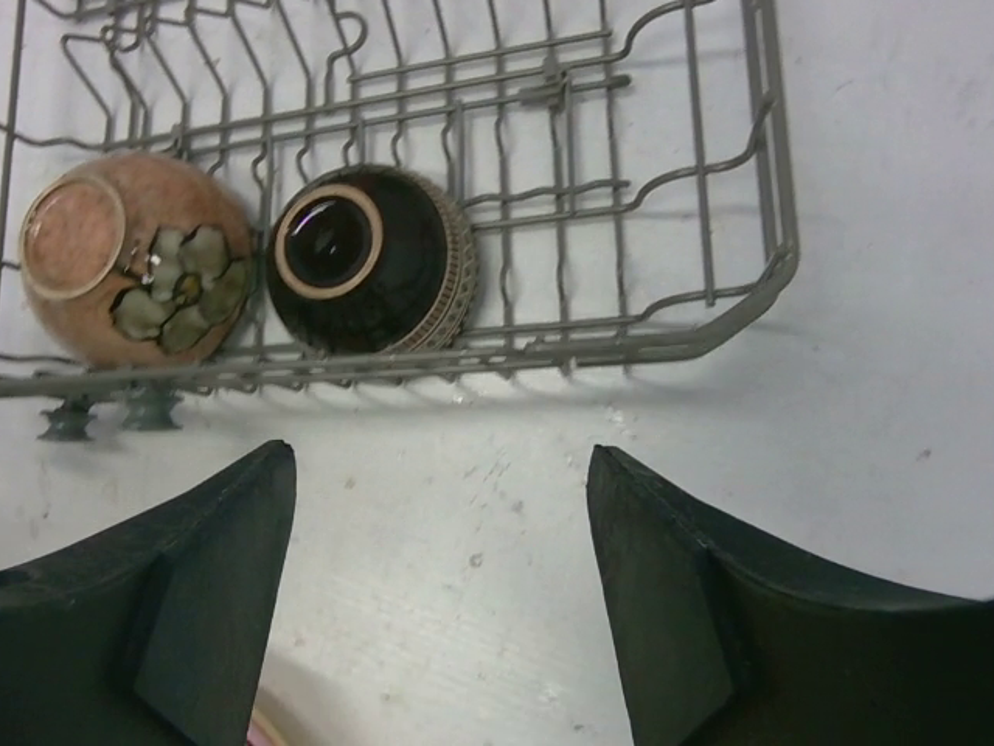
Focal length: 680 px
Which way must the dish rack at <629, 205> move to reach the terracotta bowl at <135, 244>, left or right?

left

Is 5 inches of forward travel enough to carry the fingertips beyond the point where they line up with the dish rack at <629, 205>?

no

